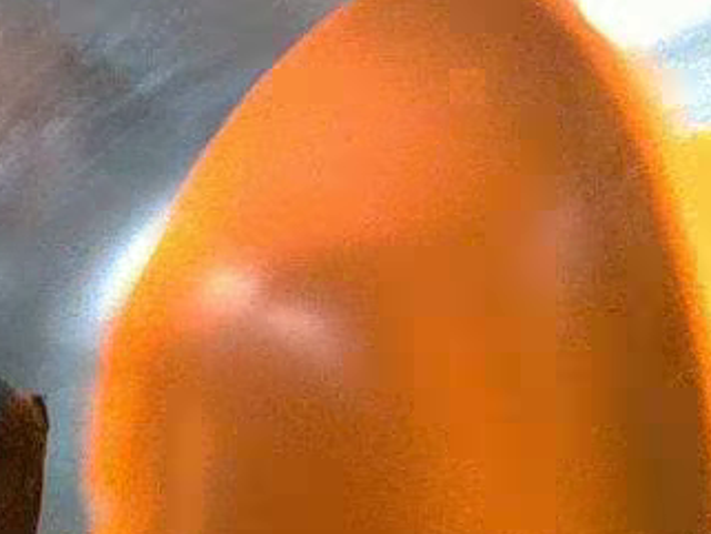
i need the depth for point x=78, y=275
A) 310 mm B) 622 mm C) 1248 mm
A
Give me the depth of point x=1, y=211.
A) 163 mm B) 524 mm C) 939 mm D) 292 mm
D
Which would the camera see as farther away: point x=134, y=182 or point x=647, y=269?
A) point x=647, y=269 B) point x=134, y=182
B
